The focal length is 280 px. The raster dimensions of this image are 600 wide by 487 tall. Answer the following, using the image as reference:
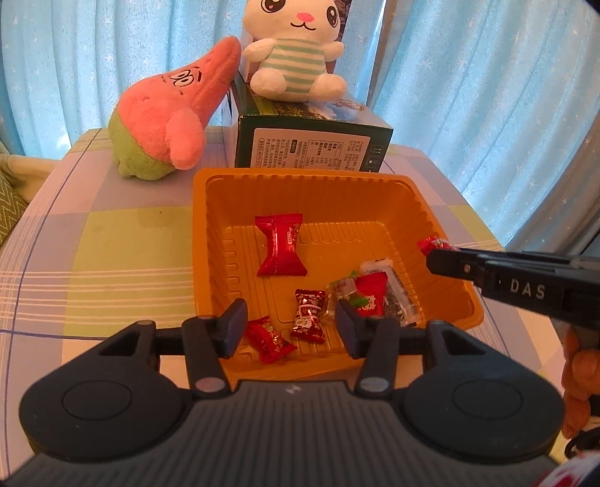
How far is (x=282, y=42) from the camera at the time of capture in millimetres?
258

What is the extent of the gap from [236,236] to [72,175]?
12.07 inches

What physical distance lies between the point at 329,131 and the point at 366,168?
0.286 feet

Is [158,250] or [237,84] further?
[237,84]

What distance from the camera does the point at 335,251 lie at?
33.0 cm

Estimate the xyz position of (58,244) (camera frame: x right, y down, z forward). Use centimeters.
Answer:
(-28.6, 0.9, 25.3)

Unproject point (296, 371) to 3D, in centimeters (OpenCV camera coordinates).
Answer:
(0.2, 9.0, 17.4)

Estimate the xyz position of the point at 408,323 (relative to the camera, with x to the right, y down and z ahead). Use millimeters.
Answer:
(120, 89, 263)

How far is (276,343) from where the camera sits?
22.7cm

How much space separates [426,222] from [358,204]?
0.089 metres

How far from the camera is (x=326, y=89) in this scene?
0.965 feet

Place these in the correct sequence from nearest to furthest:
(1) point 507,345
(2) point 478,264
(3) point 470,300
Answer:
(2) point 478,264, (3) point 470,300, (1) point 507,345

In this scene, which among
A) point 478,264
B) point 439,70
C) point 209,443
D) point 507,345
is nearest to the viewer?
point 209,443

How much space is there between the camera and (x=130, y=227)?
0.979 ft

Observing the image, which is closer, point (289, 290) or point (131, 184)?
point (289, 290)

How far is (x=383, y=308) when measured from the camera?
264mm

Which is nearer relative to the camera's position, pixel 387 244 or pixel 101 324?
pixel 101 324

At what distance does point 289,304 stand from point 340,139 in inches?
8.11

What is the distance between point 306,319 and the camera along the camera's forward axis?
9.76 inches

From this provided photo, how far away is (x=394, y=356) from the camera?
0.072m

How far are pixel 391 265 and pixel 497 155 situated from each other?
2.304 feet

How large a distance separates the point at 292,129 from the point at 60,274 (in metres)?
0.314

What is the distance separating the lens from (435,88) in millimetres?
564
